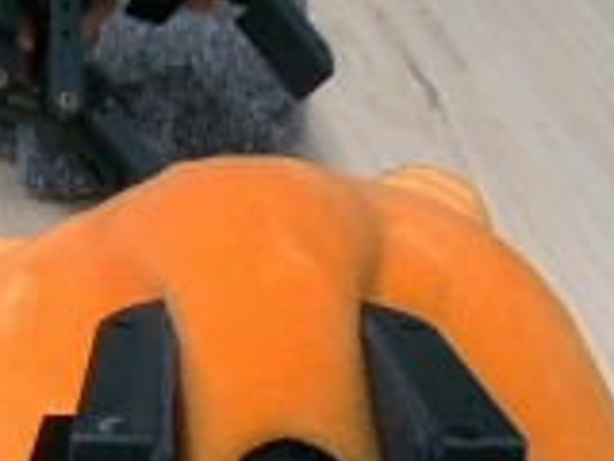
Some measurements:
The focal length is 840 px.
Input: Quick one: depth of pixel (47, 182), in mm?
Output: approximately 342 millimetres
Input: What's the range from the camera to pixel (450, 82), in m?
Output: approximately 0.437 metres
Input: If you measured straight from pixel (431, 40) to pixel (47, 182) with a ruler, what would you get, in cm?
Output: approximately 22.3 centimetres
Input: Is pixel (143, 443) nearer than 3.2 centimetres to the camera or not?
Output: no
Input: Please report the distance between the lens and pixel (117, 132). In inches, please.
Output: approximately 10.3 inches
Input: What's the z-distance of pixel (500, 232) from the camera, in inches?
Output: approximately 14.4 inches
